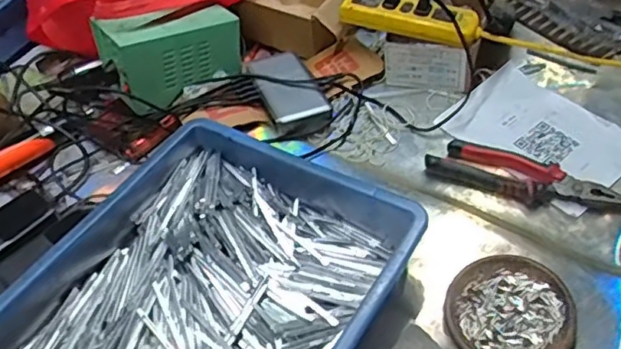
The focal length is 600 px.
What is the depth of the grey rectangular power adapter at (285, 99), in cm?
77.5
